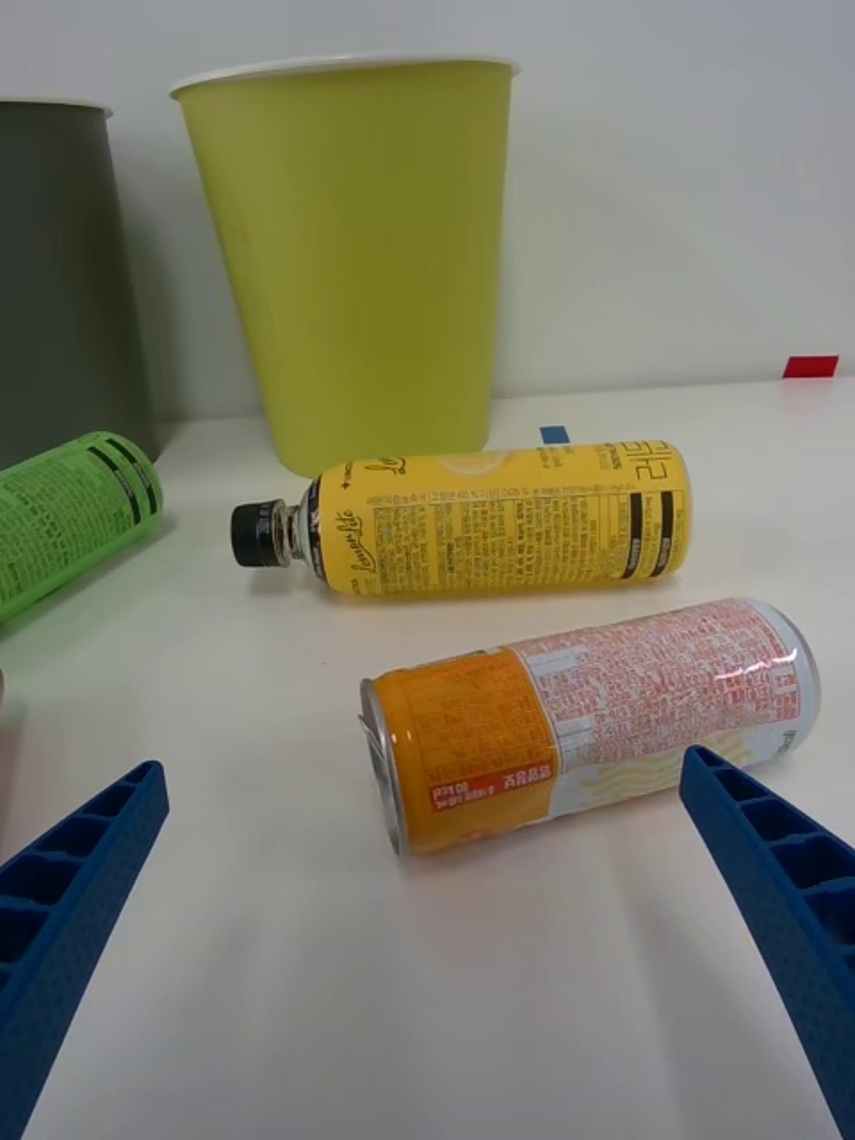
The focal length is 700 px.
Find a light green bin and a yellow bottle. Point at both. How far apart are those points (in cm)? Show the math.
Light green bin: pixel (367, 269), depth ~ 39.3 cm
Yellow bottle: pixel (480, 521), depth ~ 30.1 cm
Offset in the image plane ~ 15.9 cm
Depth offset = 39.3 - 30.1 = 9.2 cm
Straight-line distance = sqrt(offset in the image plane**2 + depth offset**2) = sqrt(15.9**2 + 9.2**2) = 18.4 cm
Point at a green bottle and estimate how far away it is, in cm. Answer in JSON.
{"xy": [73, 517], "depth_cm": 34.9}
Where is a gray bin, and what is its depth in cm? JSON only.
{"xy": [61, 269], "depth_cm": 42.5}
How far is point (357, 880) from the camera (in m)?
0.207
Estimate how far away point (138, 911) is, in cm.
20.2
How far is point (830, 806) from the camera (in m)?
0.217
